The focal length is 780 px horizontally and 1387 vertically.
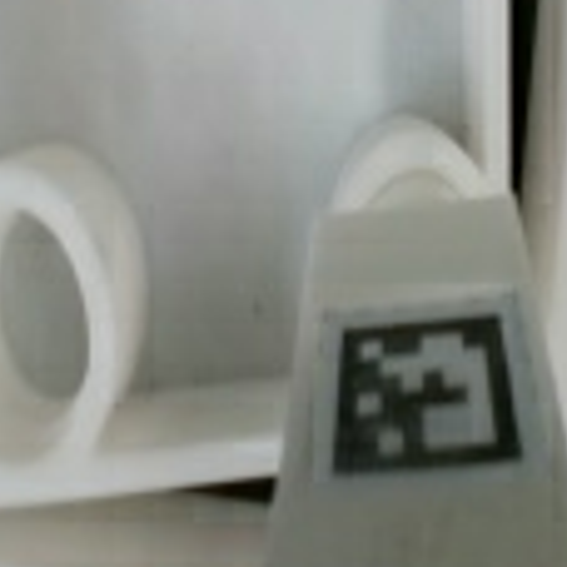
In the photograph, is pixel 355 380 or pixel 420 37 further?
pixel 420 37

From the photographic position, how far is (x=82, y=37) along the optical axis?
0.163m

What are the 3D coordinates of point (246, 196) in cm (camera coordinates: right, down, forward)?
(-0.7, -1.0, 16.4)

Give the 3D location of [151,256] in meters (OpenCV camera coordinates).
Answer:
(-0.026, -0.003, 0.166)

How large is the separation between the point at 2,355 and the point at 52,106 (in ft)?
0.096

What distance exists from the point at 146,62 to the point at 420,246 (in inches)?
2.86

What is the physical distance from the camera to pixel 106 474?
0.145 meters

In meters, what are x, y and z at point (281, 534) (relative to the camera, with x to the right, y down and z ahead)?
(0.000, 0.014, 0.079)

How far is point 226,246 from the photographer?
0.165m

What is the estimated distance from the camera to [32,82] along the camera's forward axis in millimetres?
165

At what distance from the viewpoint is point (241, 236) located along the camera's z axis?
165mm

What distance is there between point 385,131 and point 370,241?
35 millimetres

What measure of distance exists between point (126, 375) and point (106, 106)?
0.101 ft

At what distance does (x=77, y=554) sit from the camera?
15.0 cm

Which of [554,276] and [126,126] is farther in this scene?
[126,126]

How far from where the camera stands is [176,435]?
5.88 inches

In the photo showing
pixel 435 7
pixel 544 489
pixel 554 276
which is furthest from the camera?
pixel 435 7

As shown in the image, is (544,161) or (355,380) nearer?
(355,380)

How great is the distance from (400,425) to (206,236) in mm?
84

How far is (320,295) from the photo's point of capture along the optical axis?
0.107 metres

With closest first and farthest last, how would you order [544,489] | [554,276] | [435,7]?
[544,489] < [554,276] < [435,7]

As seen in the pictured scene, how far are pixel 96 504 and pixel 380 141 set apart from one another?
0.068 meters

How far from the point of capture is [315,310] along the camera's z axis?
0.344 feet
